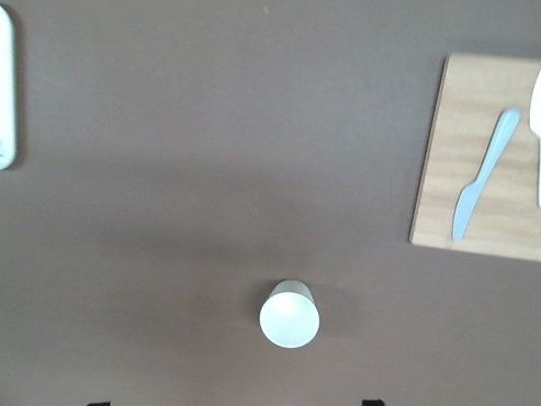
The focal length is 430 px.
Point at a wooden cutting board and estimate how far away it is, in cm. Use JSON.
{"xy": [480, 86], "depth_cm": 51.4}
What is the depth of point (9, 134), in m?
0.598
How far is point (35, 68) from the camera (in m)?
0.574
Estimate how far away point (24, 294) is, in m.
0.667
